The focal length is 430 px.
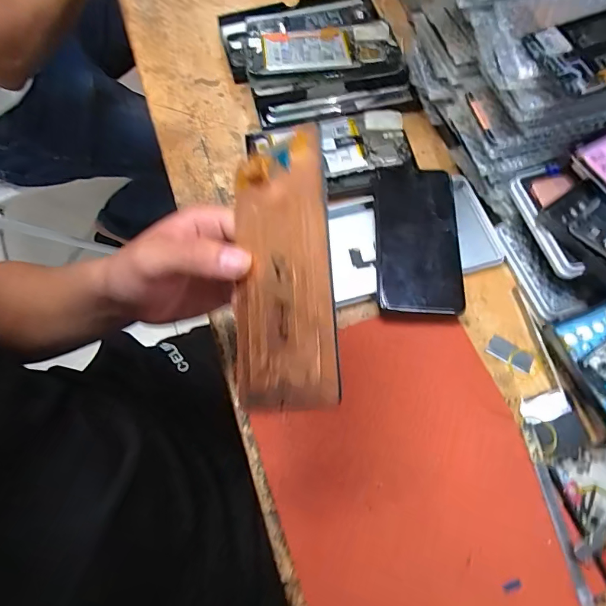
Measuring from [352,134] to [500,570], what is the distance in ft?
1.352

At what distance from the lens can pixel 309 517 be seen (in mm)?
329

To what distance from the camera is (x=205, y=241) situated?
25.3 cm

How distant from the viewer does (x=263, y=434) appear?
35.4cm

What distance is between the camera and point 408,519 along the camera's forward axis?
327mm

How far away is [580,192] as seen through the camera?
36.0 centimetres

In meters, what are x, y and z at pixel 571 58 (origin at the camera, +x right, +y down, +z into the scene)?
(0.200, -0.182, 0.320)

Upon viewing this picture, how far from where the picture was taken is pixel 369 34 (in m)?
0.478

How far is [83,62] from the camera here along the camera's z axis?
735 mm

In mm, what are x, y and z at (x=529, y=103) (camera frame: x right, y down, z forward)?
(178, -156, 337)

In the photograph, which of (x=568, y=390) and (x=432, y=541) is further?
(x=568, y=390)

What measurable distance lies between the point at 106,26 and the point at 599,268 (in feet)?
2.805

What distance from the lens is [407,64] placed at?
46.9 centimetres

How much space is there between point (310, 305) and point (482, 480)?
0.741 feet

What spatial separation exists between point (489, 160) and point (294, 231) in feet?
0.822

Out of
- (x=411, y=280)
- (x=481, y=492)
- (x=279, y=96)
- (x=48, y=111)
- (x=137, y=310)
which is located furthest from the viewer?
(x=48, y=111)

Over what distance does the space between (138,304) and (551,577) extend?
345mm

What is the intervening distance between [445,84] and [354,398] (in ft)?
1.054

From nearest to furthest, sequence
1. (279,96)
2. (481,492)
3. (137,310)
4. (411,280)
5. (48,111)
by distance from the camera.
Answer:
(137,310) < (481,492) < (411,280) < (279,96) < (48,111)

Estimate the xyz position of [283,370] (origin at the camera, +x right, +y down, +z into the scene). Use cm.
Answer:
(-1.0, 3.5, 22.4)

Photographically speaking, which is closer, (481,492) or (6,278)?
(481,492)

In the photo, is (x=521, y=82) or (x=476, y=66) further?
(x=476, y=66)

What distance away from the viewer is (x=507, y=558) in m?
0.312
